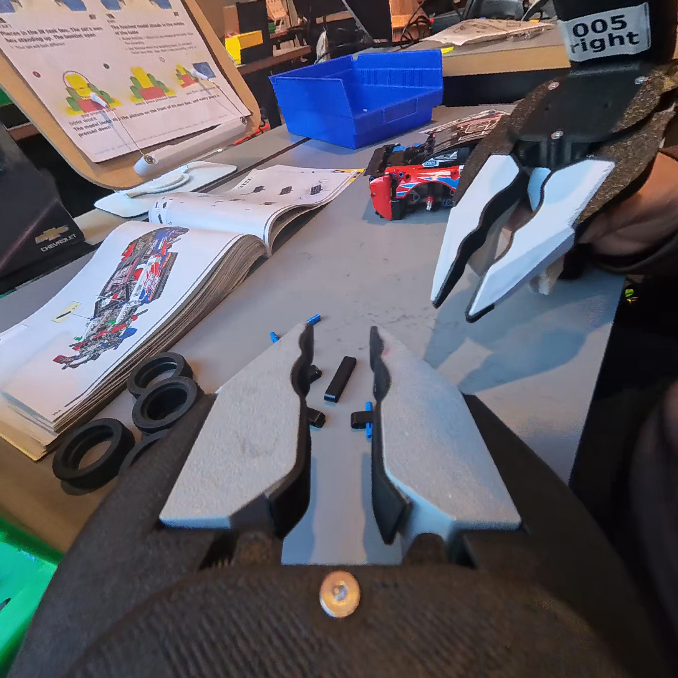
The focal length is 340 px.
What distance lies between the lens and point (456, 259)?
198 millimetres

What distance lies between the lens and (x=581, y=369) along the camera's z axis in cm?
20.9

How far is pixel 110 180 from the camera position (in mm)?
454

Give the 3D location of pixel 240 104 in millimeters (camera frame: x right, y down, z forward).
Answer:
(-165, -391, 596)

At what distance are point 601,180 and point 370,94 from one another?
77.6 centimetres

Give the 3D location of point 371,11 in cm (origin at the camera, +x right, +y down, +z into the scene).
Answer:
(8.8, -85.3, 94.0)

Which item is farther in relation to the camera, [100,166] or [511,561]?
[100,166]

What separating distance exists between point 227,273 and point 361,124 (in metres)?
0.419

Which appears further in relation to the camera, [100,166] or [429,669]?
[100,166]

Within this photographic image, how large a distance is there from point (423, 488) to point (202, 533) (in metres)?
0.043

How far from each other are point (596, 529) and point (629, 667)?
0.021m

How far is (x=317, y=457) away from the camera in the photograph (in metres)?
0.193

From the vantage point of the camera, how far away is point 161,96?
512 mm

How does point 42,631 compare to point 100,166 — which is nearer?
point 42,631

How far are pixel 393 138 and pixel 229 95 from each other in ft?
0.946

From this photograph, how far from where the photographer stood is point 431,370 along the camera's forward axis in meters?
0.103

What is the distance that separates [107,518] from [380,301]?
0.252m

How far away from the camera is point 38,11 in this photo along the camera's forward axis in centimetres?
43.1

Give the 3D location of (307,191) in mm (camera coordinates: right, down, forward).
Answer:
(-46, -213, 509)

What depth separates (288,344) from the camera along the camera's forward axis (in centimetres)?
11.6

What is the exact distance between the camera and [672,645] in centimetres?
15.3
